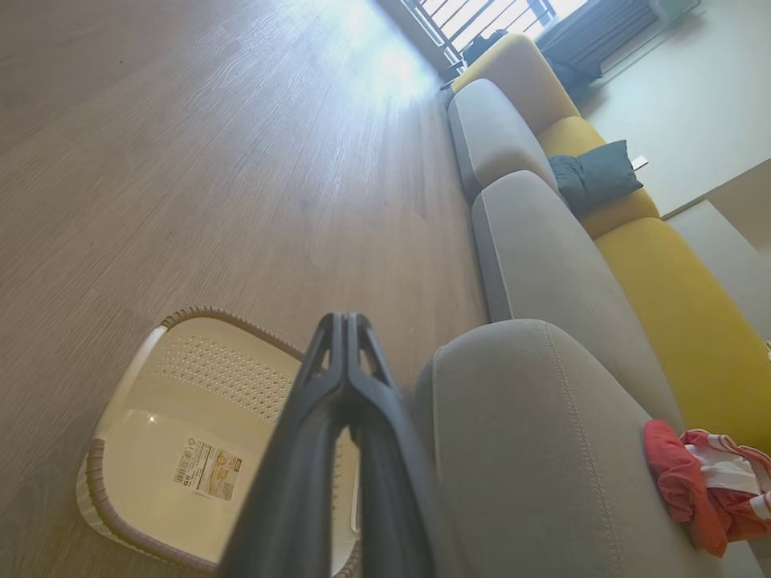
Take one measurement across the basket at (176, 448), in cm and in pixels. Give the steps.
Real size ~ 22.3 cm
Edges: (135, 548), (232, 315)
Size in pixels = sqrt((232 - 135)**2 + (548 - 315)**2) = 252 px
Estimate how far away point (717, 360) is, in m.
1.181
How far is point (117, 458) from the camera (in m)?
0.419
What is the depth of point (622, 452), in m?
0.524
